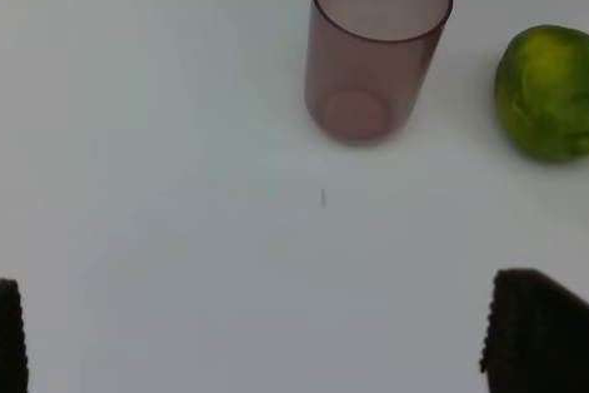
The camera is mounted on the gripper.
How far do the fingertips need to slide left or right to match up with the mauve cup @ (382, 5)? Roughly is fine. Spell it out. seventy-five millimetres right
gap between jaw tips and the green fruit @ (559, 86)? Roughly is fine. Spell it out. three hundred twenty-five millimetres
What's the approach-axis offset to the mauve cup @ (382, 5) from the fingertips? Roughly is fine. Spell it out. two hundred eighty-two millimetres
